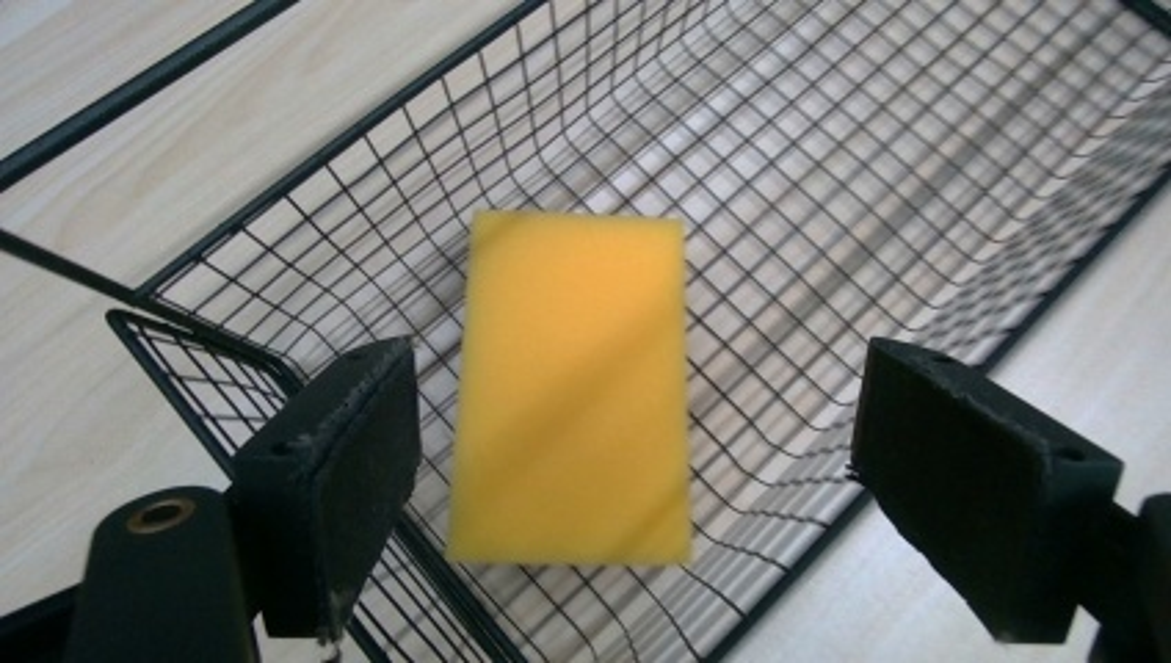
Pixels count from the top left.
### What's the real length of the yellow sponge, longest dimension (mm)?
101mm.

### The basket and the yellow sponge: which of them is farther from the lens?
The basket.

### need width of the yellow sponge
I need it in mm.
65mm.

